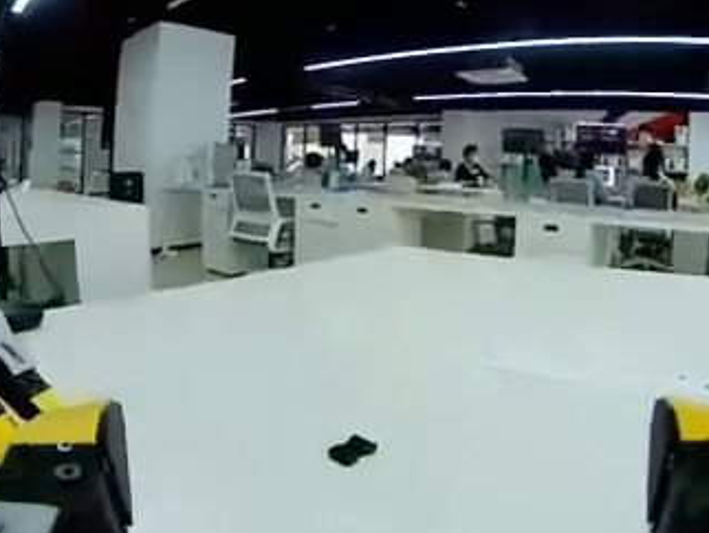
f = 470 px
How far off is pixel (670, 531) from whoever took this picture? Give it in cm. 6.7 centimetres from the camera.
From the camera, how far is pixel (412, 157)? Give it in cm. Roughly 422.0 centimetres from the viewpoint.
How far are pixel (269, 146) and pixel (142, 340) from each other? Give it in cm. That's roughly 472.4 centimetres.
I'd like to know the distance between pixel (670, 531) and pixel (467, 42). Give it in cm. Approximately 464.3 centimetres.
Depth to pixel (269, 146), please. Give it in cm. About 493.6 centimetres from the camera.
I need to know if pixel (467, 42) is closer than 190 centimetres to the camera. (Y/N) N.
